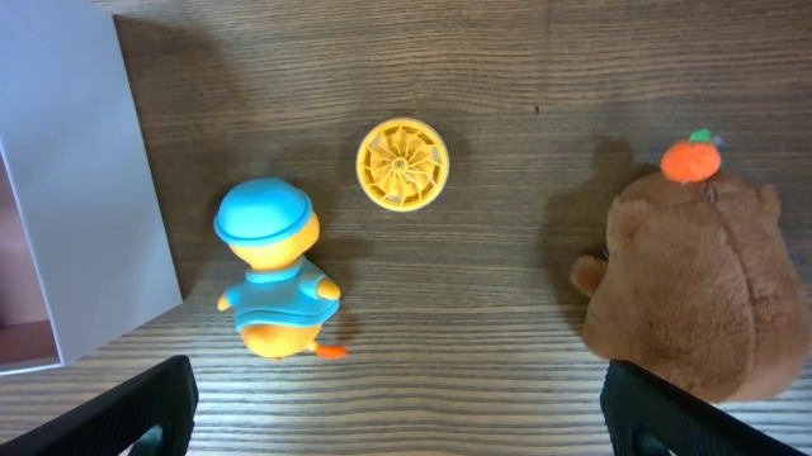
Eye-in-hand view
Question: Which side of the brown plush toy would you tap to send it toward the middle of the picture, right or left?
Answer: right

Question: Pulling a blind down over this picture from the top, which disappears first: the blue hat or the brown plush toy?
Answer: the blue hat

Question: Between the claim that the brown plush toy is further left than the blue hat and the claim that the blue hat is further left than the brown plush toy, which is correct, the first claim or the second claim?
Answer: the second claim

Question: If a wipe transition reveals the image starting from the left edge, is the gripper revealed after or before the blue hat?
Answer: after

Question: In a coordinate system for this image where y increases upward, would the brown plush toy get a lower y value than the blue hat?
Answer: yes

